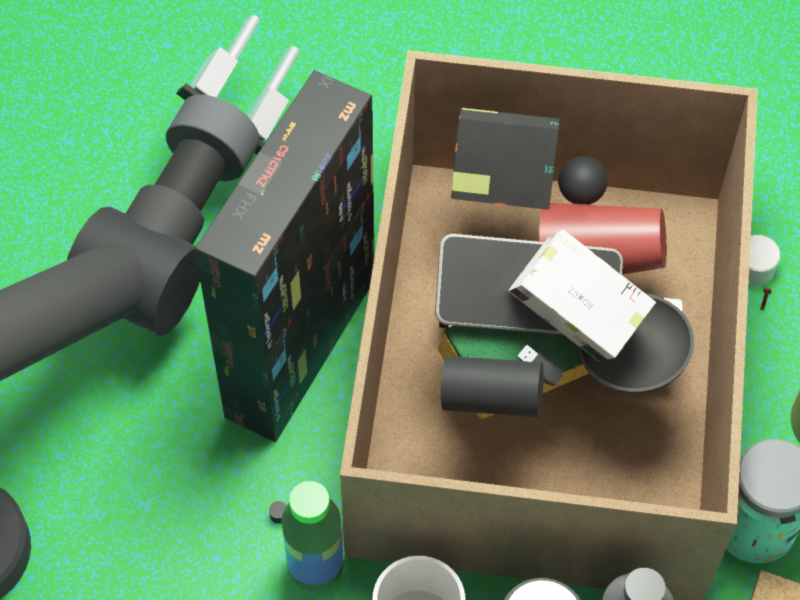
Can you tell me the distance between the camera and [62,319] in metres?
1.443

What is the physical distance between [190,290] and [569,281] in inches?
13.41

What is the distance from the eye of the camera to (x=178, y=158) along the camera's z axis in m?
1.629

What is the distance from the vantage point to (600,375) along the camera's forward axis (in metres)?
1.532

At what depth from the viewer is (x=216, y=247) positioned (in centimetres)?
137.9

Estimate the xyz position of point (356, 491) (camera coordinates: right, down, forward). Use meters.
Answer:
(-0.034, 0.148, 1.447)

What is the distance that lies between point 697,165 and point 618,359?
244 millimetres

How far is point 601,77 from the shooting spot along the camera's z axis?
1.602 m

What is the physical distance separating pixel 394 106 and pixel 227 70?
0.191 metres

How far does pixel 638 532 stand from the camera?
1.445 meters

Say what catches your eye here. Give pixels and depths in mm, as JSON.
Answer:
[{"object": "box", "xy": [291, 254], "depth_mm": 1427}, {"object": "cylinder", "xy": [492, 386], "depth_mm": 1469}]

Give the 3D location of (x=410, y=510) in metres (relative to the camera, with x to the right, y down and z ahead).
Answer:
(0.008, 0.164, 1.466)

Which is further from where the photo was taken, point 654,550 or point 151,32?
point 151,32

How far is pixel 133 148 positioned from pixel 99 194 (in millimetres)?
58

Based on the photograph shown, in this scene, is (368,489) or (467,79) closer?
(368,489)

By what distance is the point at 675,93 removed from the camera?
5.269 feet

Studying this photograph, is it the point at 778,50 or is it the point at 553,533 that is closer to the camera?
the point at 553,533

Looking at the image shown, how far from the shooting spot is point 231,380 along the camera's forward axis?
1.554 meters
